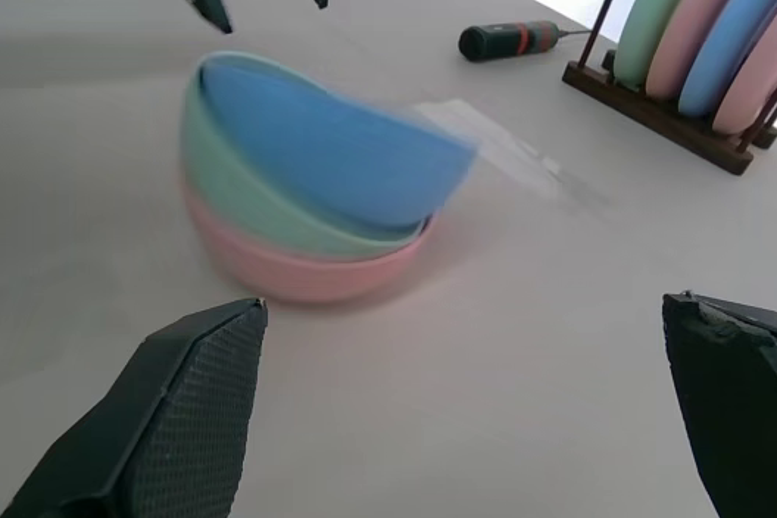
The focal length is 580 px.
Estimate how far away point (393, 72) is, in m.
0.565
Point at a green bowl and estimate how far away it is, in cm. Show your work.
Position in the image: (243, 187)
Endpoints: (181, 126), (378, 257)
Size in the image = sqrt((378 - 181)**2 + (257 - 126)**2) = 237 px
True size ~ 10.9 cm
Distance from the camera = focal length * true size / size in the image = 580 * 10.9 / 237 = 26.7 cm
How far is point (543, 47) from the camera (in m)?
0.701
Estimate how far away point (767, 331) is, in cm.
7.4
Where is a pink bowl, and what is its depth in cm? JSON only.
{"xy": [305, 275], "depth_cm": 27.9}
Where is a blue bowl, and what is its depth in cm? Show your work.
Position in the image: (331, 150)
Endpoints: (206, 99), (448, 197)
Size in the image = sqrt((448 - 206)**2 + (197 - 99)**2) = 261 px
True size ~ 11.9 cm
Distance from the camera = focal length * true size / size in the image = 580 * 11.9 / 261 = 26.4 cm
